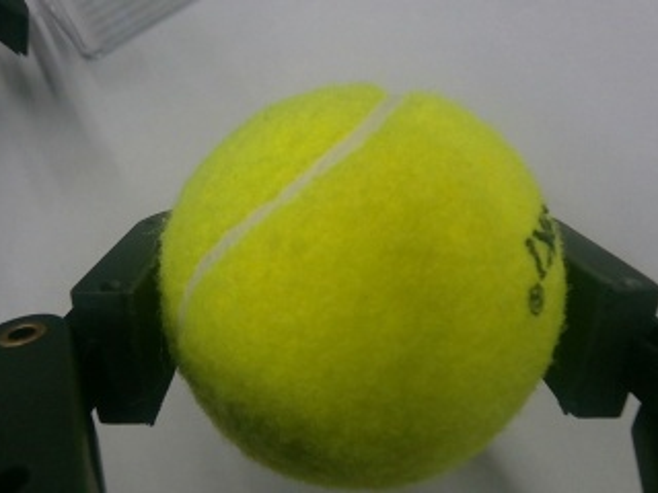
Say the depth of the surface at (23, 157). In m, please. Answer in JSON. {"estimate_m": 0.214}
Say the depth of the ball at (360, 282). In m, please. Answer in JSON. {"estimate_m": 0.059}
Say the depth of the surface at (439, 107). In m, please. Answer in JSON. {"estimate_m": 0.069}
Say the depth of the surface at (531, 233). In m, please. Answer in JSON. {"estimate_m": 0.069}
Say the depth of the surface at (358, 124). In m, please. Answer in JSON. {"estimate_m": 0.064}
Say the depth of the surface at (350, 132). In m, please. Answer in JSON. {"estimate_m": 0.063}
